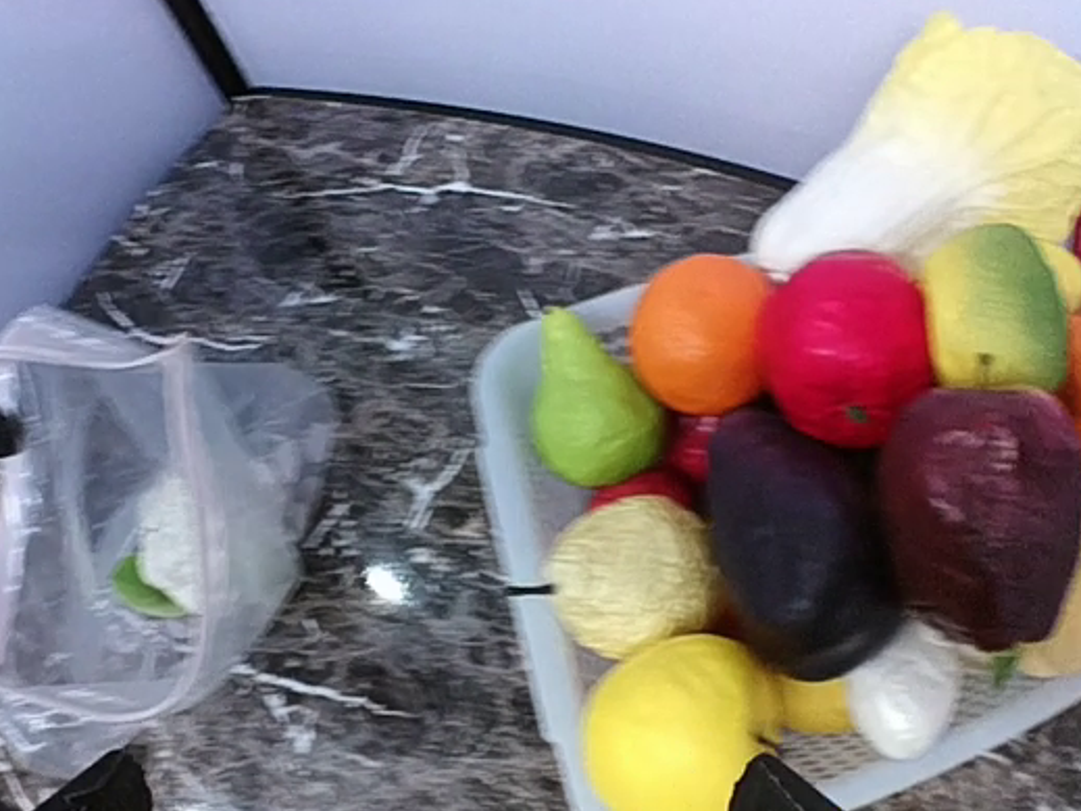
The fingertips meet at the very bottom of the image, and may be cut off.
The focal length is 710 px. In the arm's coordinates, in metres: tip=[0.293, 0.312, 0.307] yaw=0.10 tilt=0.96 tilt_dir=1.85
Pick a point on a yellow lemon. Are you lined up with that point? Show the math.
Yellow lemon: at (671, 732)
Going straight down, the gripper lands at: (562, 793)
Offset right in the image ≈ 0.043 m
Offset up in the image ≈ 0.018 m
Image right, in the arm's axes = (cos(yaw), sin(yaw)) = (cos(0.10), sin(0.10)) = (0.995, 0.100)
Image up, in the arm's axes = (-sin(yaw), cos(yaw)) = (-0.100, 0.995)
Move = offset right * image right + offset up * image up = 0.043 * (0.995, 0.100) + 0.018 * (-0.100, 0.995) = (0.041, 0.022) m
Target = tip + move = (0.293, 0.312) + (0.041, 0.022) = (0.334, 0.334) m
Length of the move = sqrt(0.041^2 + 0.022^2) = 0.047 m
Lined up (within 0.02 m)? 0.047 >= 0.02, so no
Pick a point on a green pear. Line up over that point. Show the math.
Green pear: at (590, 403)
Going straight down, the gripper lands at: (562, 793)
Offset right in the image ≈ 0.025 m
Offset up in the image ≈ 0.169 m
Image right, in the arm's axes = (cos(yaw), sin(yaw)) = (cos(0.10), sin(0.10)) = (0.995, 0.100)
Image up, in the arm's axes = (-sin(yaw), cos(yaw)) = (-0.100, 0.995)
Move = offset right * image right + offset up * image up = 0.025 * (0.995, 0.100) + 0.169 * (-0.100, 0.995) = (0.008, 0.171) m
Target = tip + move = (0.293, 0.312) + (0.008, 0.171) = (0.301, 0.483) m
Length of the move = sqrt(0.008^2 + 0.171^2) = 0.171 m
Lined up to begin with (within 0.02 m)? 0.171 >= 0.02, so no
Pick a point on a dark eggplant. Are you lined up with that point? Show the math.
Dark eggplant: at (802, 545)
Going straight down, the gripper lands at: (562, 793)
Offset right in the image ≈ 0.093 m
Offset up in the image ≈ 0.073 m
Image right, in the arm's axes = (cos(yaw), sin(yaw)) = (cos(0.10), sin(0.10)) = (0.995, 0.100)
Image up, in the arm's axes = (-sin(yaw), cos(yaw)) = (-0.100, 0.995)
Move = offset right * image right + offset up * image up = 0.093 * (0.995, 0.100) + 0.073 * (-0.100, 0.995) = (0.085, 0.082) m
Target = tip + move = (0.293, 0.312) + (0.085, 0.082) = (0.378, 0.394) m
Length of the move = sqrt(0.085^2 + 0.082^2) = 0.118 m
Lined up (within 0.02 m)? 0.118 >= 0.02, so no
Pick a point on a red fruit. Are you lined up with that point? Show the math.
Red fruit: at (844, 347)
Going straight down, the gripper lands at: (562, 793)
Offset right in the image ≈ 0.121 m
Offset up in the image ≈ 0.138 m
Image right, in the arm's axes = (cos(yaw), sin(yaw)) = (cos(0.10), sin(0.10)) = (0.995, 0.100)
Image up, in the arm's axes = (-sin(yaw), cos(yaw)) = (-0.100, 0.995)
Move = offset right * image right + offset up * image up = 0.121 * (0.995, 0.100) + 0.138 * (-0.100, 0.995) = (0.107, 0.149) m
Target = tip + move = (0.293, 0.312) + (0.107, 0.149) = (0.400, 0.461) m
Length of the move = sqrt(0.107^2 + 0.149^2) = 0.183 m
Lined up (within 0.02 m)? 0.183 >= 0.02, so no
